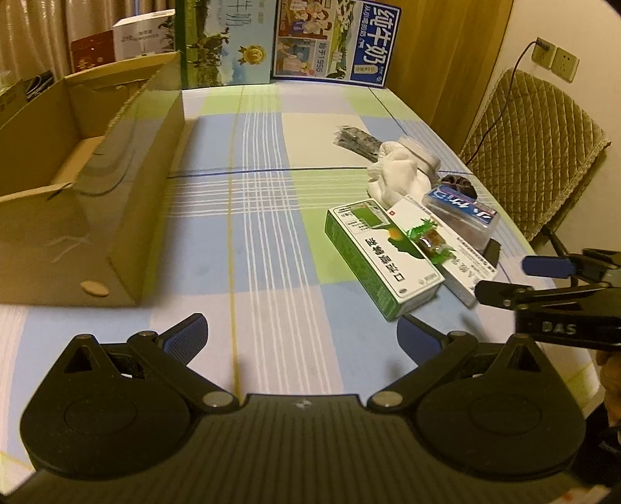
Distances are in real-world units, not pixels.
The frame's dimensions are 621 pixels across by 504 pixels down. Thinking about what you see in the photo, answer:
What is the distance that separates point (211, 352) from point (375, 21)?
0.70m

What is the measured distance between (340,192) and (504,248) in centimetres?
22.9

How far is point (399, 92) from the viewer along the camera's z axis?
0.75m

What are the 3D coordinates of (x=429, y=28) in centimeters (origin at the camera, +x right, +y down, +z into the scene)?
(36.0, -61.6, 59.3)

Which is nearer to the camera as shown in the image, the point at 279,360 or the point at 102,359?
the point at 102,359

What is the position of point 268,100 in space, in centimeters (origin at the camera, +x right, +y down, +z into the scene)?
(-6.8, -27.6, 50.4)

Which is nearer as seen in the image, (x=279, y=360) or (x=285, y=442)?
(x=285, y=442)

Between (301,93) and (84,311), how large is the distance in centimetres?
54.7

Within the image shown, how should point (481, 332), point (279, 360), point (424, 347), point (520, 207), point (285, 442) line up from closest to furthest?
point (285, 442)
point (424, 347)
point (279, 360)
point (481, 332)
point (520, 207)

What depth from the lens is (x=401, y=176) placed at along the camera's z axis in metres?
0.31

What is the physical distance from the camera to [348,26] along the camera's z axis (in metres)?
0.51

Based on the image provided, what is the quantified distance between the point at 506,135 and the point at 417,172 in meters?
0.64

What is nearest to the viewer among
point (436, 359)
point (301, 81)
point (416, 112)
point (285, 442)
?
point (285, 442)

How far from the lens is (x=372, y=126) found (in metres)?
0.48

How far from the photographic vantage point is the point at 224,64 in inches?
19.98

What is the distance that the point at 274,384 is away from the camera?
0.621ft

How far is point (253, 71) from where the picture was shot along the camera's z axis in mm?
537

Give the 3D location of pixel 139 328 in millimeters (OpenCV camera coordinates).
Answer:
(-133, 68, 201)

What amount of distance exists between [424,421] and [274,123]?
1.528 feet

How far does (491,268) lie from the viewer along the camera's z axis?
0.772 feet

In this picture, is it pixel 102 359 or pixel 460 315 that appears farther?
pixel 460 315

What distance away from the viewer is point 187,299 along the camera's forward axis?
22.6 centimetres

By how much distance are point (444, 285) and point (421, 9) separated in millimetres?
764
